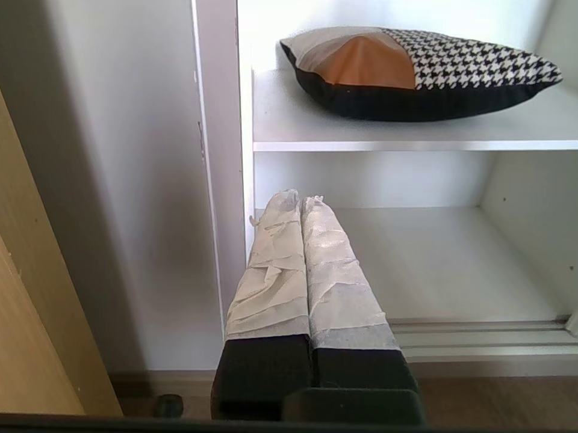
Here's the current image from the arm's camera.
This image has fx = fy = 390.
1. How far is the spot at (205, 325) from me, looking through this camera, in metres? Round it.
0.68 metres
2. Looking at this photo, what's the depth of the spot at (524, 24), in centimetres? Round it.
100 centimetres
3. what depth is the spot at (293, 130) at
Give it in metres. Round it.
0.68 metres
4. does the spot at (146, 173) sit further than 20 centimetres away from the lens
yes
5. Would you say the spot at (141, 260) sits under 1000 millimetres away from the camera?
yes
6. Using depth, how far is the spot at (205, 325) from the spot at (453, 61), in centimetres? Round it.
61 centimetres
